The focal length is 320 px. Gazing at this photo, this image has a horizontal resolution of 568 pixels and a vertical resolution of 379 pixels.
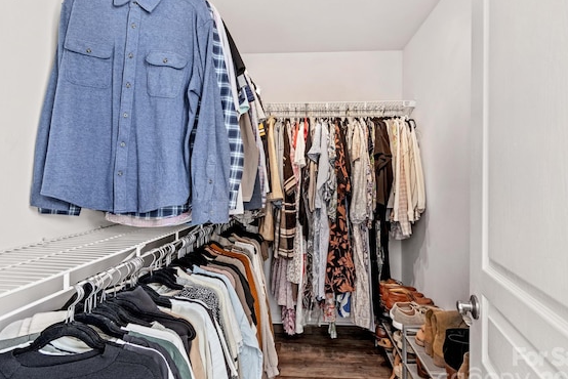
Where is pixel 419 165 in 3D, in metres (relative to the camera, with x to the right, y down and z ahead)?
(0.91, -0.16, 2.12)

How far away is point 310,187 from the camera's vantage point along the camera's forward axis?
85.2 inches

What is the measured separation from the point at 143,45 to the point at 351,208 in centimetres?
158

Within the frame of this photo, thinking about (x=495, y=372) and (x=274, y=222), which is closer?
(x=495, y=372)

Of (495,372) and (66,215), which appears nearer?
(495,372)

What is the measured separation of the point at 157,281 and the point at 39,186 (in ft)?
1.42

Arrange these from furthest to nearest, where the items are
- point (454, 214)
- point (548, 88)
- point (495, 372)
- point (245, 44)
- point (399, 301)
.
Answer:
point (245, 44)
point (399, 301)
point (454, 214)
point (495, 372)
point (548, 88)

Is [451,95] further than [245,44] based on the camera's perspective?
No

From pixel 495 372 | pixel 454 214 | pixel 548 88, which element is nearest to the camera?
pixel 548 88

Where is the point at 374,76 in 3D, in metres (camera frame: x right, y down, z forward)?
(0.76, -0.94, 2.65)

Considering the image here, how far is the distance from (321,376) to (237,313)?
1.25 m

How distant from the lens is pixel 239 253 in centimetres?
162

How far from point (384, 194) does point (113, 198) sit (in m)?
1.67

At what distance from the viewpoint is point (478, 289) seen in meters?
0.85

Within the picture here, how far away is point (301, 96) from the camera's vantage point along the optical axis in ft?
8.87

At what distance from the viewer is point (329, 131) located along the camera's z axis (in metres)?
2.25

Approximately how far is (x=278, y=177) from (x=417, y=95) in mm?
1184

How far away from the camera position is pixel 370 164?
218 cm

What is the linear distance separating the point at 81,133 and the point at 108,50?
26cm

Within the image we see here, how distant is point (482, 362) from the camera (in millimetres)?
820

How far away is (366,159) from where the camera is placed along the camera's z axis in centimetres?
215

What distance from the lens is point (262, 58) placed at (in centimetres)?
273

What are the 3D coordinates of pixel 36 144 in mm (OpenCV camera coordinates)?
(-712, -128, 935)
